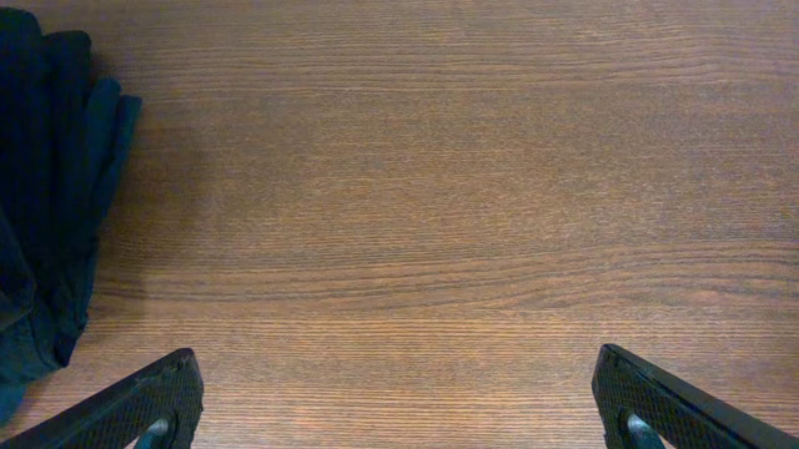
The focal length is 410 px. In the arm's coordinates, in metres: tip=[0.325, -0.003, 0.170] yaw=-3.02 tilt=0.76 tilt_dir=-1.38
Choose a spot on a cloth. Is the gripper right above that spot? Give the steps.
Cloth: pixel (68, 119)
Where the gripper would land: (417, 358)
Offset right in the picture ≈ -0.241 m
Offset up in the picture ≈ 0.155 m
Picture right, in the arm's axes = (cos(yaw), sin(yaw)) = (cos(-3.02), sin(-3.02)) = (-0.993, -0.121)
Picture up, in the arm's axes = (-sin(yaw), cos(yaw)) = (0.121, -0.993)
Move = offset right × picture right + offset up × picture up = -0.241 × (-0.993, -0.121) + 0.155 × (0.121, -0.993) = (0.258, -0.125) m
Goal = tip + move = (0.325, -0.003) + (0.258, -0.125) = (0.583, -0.128) m
Length of the move = √(0.258² + (-0.125)²) = 0.287 m
Lined up (within 0.02 m)? 0.287 ≥ 0.02, so no
